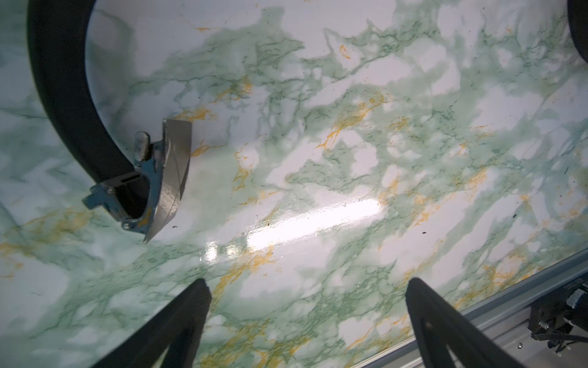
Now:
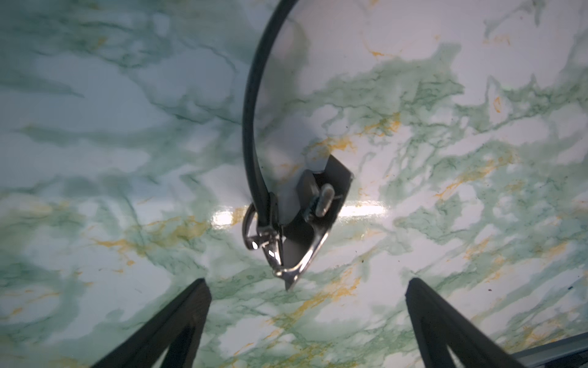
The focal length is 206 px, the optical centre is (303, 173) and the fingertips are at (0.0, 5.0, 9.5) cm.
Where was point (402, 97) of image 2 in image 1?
[244, 62]
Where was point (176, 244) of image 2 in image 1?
[62, 239]
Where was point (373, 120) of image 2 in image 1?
[223, 87]
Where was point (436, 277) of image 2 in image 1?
[358, 229]
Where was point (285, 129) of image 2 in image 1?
[138, 110]
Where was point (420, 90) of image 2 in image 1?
[259, 52]
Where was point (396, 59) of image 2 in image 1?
[224, 30]
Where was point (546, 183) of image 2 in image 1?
[433, 115]
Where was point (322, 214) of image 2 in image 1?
[141, 158]
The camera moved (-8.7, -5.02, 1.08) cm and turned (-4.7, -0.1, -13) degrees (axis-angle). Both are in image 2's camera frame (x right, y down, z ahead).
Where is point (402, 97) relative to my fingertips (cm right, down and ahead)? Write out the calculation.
Match in image 1: (244, 62)
Lens distortion: small
Corrected for the turn = (244, 62) rotated by (4.7, 0.1, 13) degrees = (271, 28)
Parallax in x = 271 - 402 = -131 px
Pixels from centre = 271 - 303 = -32 px
Depth = (focal length · move right - pixels from centre · move ahead) / parallax = (206 · (-8.7) - (-32) · 1.08) / (-131) = (-1792.2 - (-34.56)) / (-131) = -1757.64 / (-131) = 13.4 cm
Right of the camera ≈ 6.4 cm
Down from the camera ≈ -4.6 cm
From the fingertips = (right, down, depth) - fingertips = (6.4, -4.6, 13.4) - (0.0, 5.0, 9.5) = (6.4, -9.6, 3.9) cm
If I closed now, would that point be between the fingertips? no
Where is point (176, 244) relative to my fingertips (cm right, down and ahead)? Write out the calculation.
Match in image 1: (62, 239)
Lens distortion: small
Corrected for the turn = (62, 239) rotated by (4.7, 0.1, 13) degrees = (59, 166)
Parallax in x = 59 - 176 = -117 px
Pixels from centre = 59 - 303 = -244 px
Depth = (focal length · move right - pixels from centre · move ahead) / parallax = (206 · (-8.7) - (-244) · 1.08) / (-117) = (-1792.2 - (-263.52)) / (-117) = -1528.68 / (-117) = 13.1 cm
Right of the camera ≈ -8.1 cm
Down from the camera ≈ 4.3 cm
From the fingertips = (right, down, depth) - fingertips = (-8.1, 4.3, 13.1) - (0.0, 5.0, 9.5) = (-8.1, -0.7, 3.6) cm
If I closed now, would that point be between the fingertips? no
